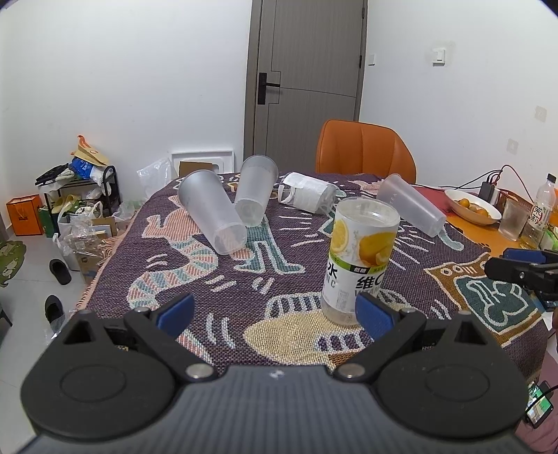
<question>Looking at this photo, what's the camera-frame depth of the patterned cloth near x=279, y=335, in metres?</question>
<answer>0.256 m.</answer>
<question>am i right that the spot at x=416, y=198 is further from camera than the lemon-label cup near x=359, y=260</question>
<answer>yep</answer>
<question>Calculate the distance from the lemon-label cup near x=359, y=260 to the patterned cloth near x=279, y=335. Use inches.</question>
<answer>Roughly 4.5 in.</answer>
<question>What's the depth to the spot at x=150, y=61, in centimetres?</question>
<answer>Somewhere near 134.3 cm.</answer>
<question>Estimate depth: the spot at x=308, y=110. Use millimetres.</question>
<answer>Around 1750 mm.</answer>
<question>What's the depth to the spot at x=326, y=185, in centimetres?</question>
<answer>That's 48.5 cm.</answer>
